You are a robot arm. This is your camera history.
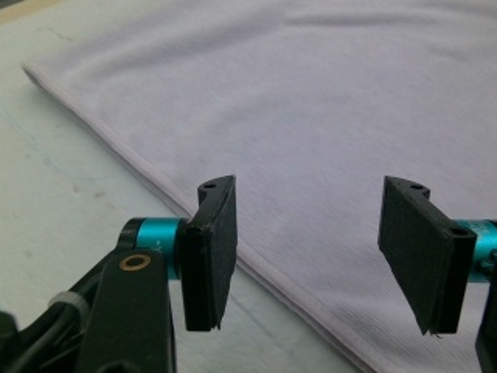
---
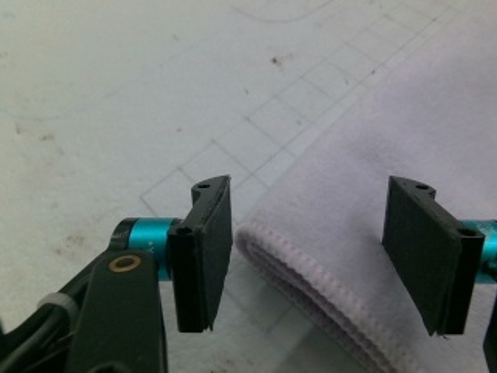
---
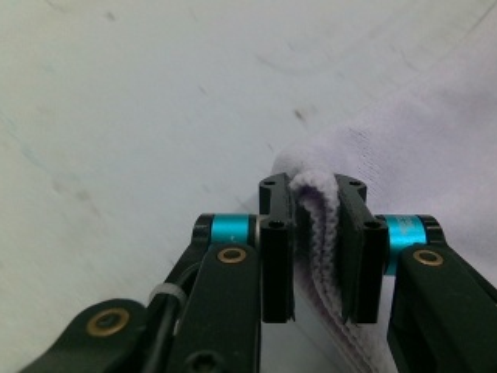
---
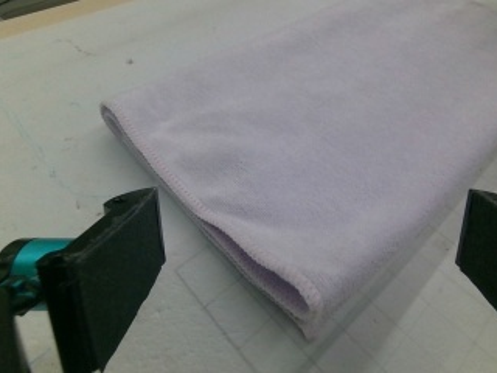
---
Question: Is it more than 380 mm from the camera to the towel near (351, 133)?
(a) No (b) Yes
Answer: (a)

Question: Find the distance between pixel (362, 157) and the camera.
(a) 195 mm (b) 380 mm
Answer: (a)

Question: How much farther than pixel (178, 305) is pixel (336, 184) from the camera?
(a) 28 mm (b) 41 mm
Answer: (a)

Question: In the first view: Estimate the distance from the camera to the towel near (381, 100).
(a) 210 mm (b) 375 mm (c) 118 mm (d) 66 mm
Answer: (a)

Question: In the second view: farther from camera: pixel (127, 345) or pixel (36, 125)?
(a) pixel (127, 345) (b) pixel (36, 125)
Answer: (b)

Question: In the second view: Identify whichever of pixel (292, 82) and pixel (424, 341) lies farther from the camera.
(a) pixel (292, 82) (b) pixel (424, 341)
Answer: (a)

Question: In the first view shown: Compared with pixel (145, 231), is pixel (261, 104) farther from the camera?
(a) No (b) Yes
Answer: (b)

